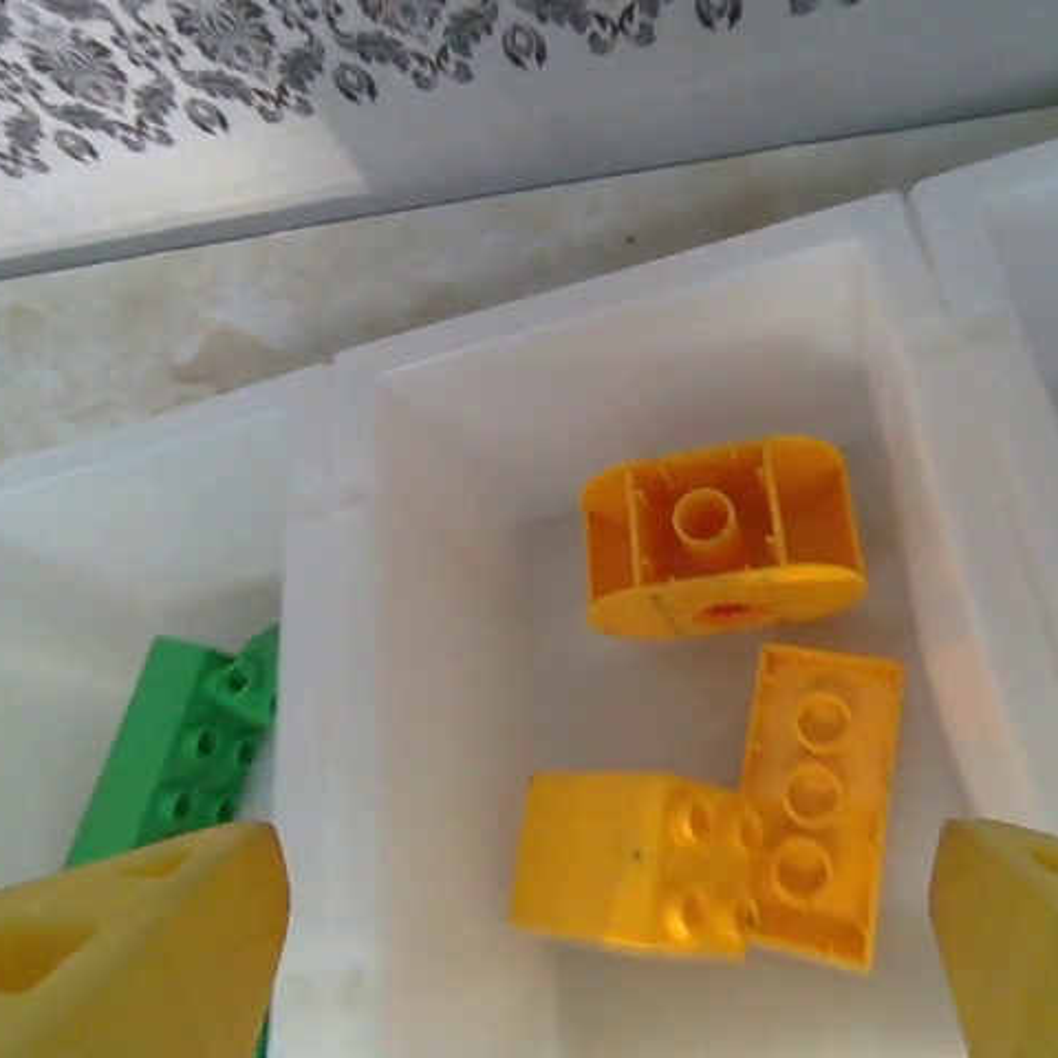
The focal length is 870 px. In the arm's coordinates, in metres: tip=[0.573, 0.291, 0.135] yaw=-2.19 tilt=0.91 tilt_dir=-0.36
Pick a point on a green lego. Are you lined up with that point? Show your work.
Green lego: at (199, 715)
Where the gripper would land if it went straight down: (755, 893)
Offset right in the image ≈ -0.141 m
Offset up in the image ≈ 0.044 m
Image right, in the arm's axes = (cos(yaw), sin(yaw)) = (cos(-2.19), sin(-2.19)) = (-0.580, -0.814)
Image up, in the arm's axes = (-sin(yaw), cos(yaw)) = (0.814, -0.580)
Move = offset right × image right + offset up × image up = -0.141 × (-0.580, -0.814) + 0.044 × (0.814, -0.580) = (0.118, 0.089) m
Goal = tip + move = (0.573, 0.291) + (0.118, 0.089) = (0.691, 0.380) m
Length of the move = √(0.118² + 0.089²) = 0.148 m
Lined up (within 0.02 m)? 0.148 ≥ 0.02, so no
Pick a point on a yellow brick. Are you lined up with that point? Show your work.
Yellow brick: at (635, 860)
Where the gripper would land if it went straight down: (755, 893)
Offset right in the image ≈ -0.019 m
Offset up in the image ≈ 0.006 m
Image right, in the arm's axes = (cos(yaw), sin(yaw)) = (cos(-2.19), sin(-2.19)) = (-0.580, -0.814)
Image up, in the arm's axes = (-sin(yaw), cos(yaw)) = (0.814, -0.580)
Move = offset right × image right + offset up × image up = -0.019 × (-0.580, -0.814) + 0.006 × (0.814, -0.580) = (0.016, 0.012) m
Goal = tip + move = (0.573, 0.291) + (0.016, 0.012) = (0.589, 0.303) m
Length of the move = √(0.016² + 0.012²) = 0.02000 m
Lined up (within 0.02 m)? 0.02000 ≥ 0.02, so no
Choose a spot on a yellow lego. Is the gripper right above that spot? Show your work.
Yellow lego: at (732, 538)
Where the gripper would land if it went straight down: (755, 893)
Offset right in the image ≈ 0.003 m
Offset up in the image ≈ 0.070 m
Image right, in the arm's axes = (cos(yaw), sin(yaw)) = (cos(-2.19), sin(-2.19)) = (-0.580, -0.814)
Image up, in the arm's axes = (-sin(yaw), cos(yaw)) = (0.814, -0.580)
Move = offset right × image right + offset up × image up = 0.003 × (-0.580, -0.814) + 0.070 × (0.814, -0.580) = (0.055, -0.043) m
Goal = tip + move = (0.573, 0.291) + (0.055, -0.043) = (0.628, 0.248) m
Length of the move = √(0.055² + (-0.043)²) = 0.070 m
Lined up (within 0.02 m)? 0.070 ≥ 0.02, so no
